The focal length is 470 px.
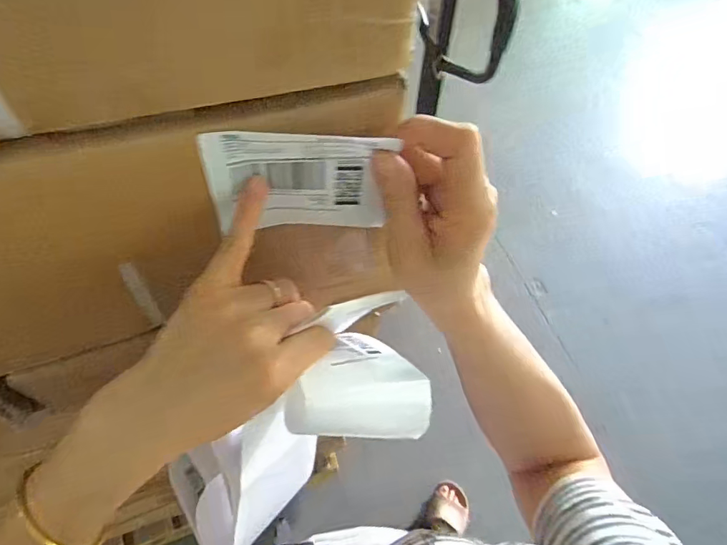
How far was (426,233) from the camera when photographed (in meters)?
0.255

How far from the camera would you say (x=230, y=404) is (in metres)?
0.251

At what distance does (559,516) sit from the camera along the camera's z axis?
33.7cm

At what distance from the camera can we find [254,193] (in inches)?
9.69

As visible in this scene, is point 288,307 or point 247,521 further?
point 247,521

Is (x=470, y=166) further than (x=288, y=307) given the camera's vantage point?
No

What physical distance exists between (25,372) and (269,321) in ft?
0.698

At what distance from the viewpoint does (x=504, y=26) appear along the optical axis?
666mm

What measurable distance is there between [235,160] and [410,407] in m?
0.195

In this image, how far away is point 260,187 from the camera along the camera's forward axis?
0.246m

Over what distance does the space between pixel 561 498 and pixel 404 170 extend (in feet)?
0.864

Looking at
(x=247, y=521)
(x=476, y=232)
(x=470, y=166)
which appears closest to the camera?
(x=470, y=166)

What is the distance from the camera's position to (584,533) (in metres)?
0.316

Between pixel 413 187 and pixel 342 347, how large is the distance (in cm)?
12.3

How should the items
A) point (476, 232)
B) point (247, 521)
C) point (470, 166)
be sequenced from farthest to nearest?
point (247, 521), point (476, 232), point (470, 166)

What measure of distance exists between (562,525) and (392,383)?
0.146 metres

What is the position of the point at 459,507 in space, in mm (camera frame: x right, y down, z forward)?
(255, 632, 1334)

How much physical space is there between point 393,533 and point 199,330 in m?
0.424

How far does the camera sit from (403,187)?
0.244 metres

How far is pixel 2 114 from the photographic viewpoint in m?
0.176

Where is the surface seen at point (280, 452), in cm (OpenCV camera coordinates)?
(-6.2, 13.1, 34.8)

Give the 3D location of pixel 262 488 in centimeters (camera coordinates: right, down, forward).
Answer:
(-7.4, 15.3, 34.0)
